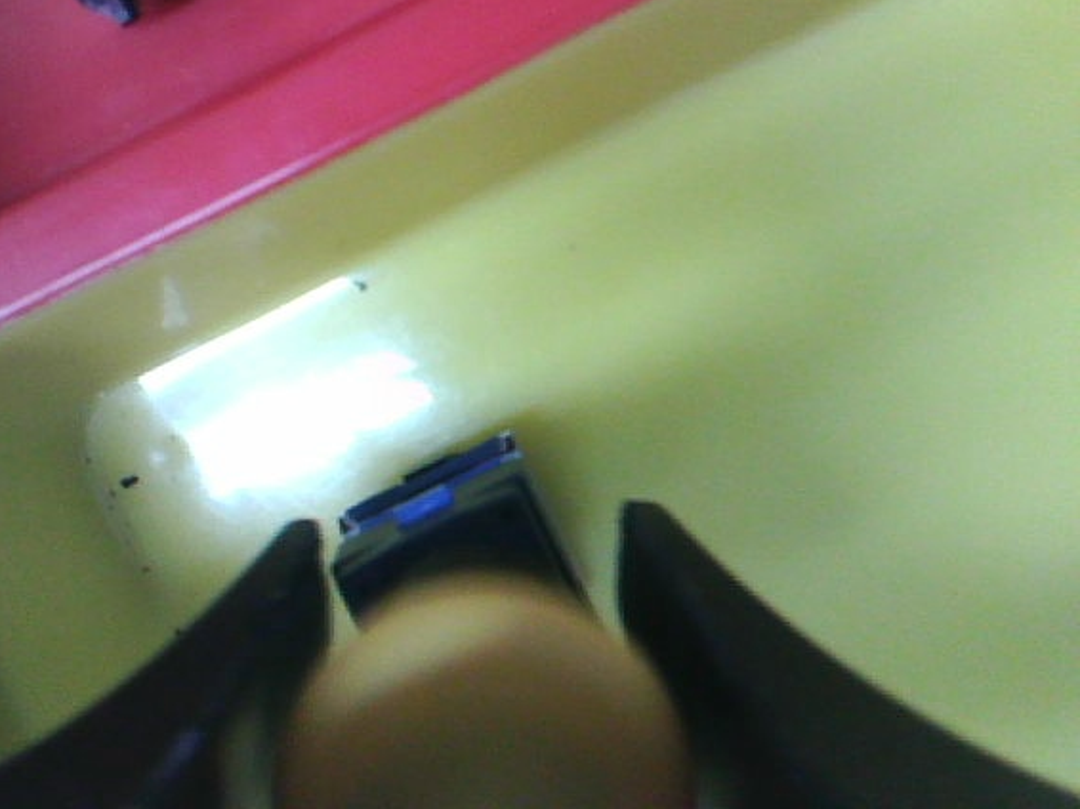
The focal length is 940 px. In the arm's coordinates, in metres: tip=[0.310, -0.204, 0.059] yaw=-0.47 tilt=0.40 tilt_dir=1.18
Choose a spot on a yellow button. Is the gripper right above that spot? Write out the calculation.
Yellow button: at (481, 693)
Where the gripper would land: (487, 586)
Gap right in the image ~ 0.000 m
Gap up in the image ~ -0.002 m
Image right, in the arm's axes = (cos(yaw), sin(yaw)) = (cos(-0.47), sin(-0.47)) = (0.892, -0.453)
Image up, in the arm's axes = (-sin(yaw), cos(yaw)) = (0.453, 0.892)
Move = gap right * image right + gap up * image up = 0.000 * (0.892, -0.453) + (-0.002) * (0.453, 0.892) = (-0.001, -0.002) m
Goal = tip + move = (0.310, -0.204) + (-0.001, -0.002) = (0.309, -0.206) m
Length of the move = sqrt((-0.001)**2 + (-0.002)**2) = 0.002 m
Lined up (within 0.02 m)? 0.002 < 0.02, so yes
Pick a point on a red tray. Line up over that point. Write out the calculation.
Red tray: at (243, 105)
Where the gripper would land: (487, 586)
Gap right in the image ~ -0.033 m
Gap up in the image ~ 0.065 m
Image right, in the arm's axes = (cos(yaw), sin(yaw)) = (cos(-0.47), sin(-0.47)) = (0.892, -0.453)
Image up, in the arm's axes = (-sin(yaw), cos(yaw)) = (0.453, 0.892)
Move = gap right * image right + gap up * image up = -0.033 * (0.892, -0.453) + 0.065 * (0.453, 0.892) = (0.000, 0.073) m
Goal = tip + move = (0.310, -0.204) + (0.000, 0.073) = (0.310, -0.131) m
Length of the move = sqrt(0.000**2 + 0.073**2) = 0.073 m
Lined up before moving (within 0.02 m)? 0.073 >= 0.02, so no
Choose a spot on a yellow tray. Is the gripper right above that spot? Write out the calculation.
Yellow tray: at (773, 277)
Where the gripper would land: (487, 586)
Gap right in the image ~ 0.048 m
Gap up in the image ~ 0.041 m
Image right, in the arm's axes = (cos(yaw), sin(yaw)) = (cos(-0.47), sin(-0.47)) = (0.892, -0.453)
Image up, in the arm's axes = (-sin(yaw), cos(yaw)) = (0.453, 0.892)
Move = gap right * image right + gap up * image up = 0.048 * (0.892, -0.453) + 0.041 * (0.453, 0.892) = (0.061, 0.015) m
Goal = tip + move = (0.310, -0.204) + (0.061, 0.015) = (0.371, -0.189) m
Length of the move = sqrt(0.061**2 + 0.015**2) = 0.063 m
Lined up (within 0.02 m)? 0.063 >= 0.02, so no
